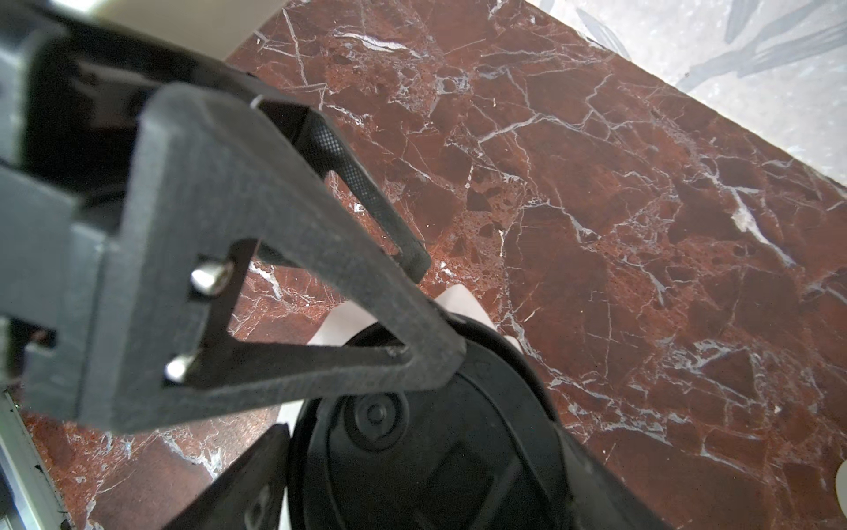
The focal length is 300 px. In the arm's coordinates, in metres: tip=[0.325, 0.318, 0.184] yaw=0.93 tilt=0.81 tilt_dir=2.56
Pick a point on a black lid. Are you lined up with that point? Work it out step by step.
Black lid: pixel (448, 457)
Where the gripper would land if lowered straight down: (415, 437)
Offset right in the image ≈ 0.010 m
Offset up in the image ≈ -0.004 m
Image right, in the arm's axes = (cos(yaw), sin(yaw)) = (cos(0.93), sin(0.93)) = (0.598, 0.802)
Image up, in the arm's axes = (-sin(yaw), cos(yaw)) = (-0.802, 0.598)
Move = offset right * image right + offset up * image up = 0.010 * (0.598, 0.802) + (-0.004) * (-0.802, 0.598) = (0.009, 0.006) m
Target = tip + move = (0.325, 0.318) + (0.009, 0.006) = (0.334, 0.324) m
Distance to move = sqrt(0.009^2 + 0.006^2) = 0.011 m
Lined up (within 0.02 m)? 0.011 < 0.02, so yes
